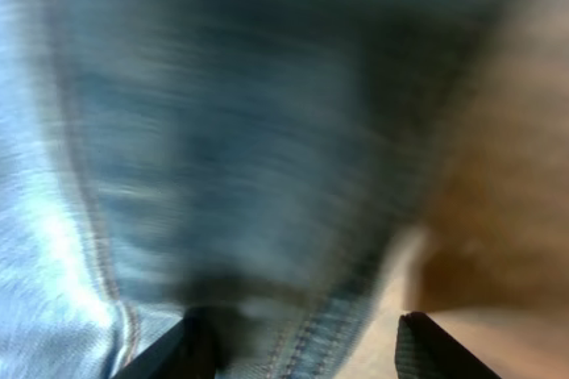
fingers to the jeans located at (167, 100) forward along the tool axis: 2.8 centimeters.
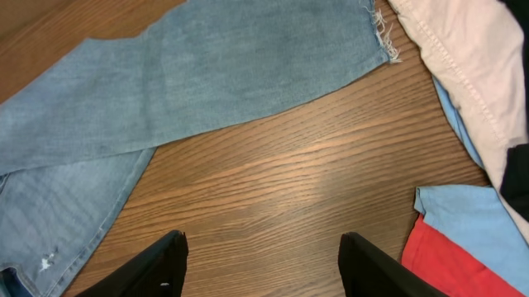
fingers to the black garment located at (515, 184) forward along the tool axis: 15.2 centimeters.
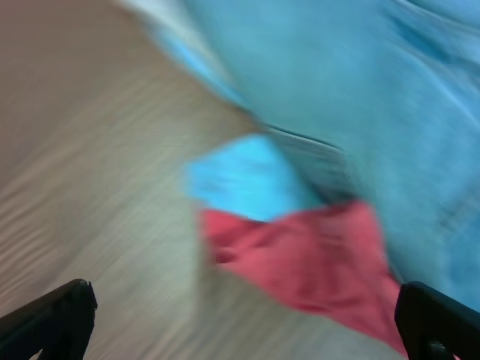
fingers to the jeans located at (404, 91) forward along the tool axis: 19.5 centimeters.
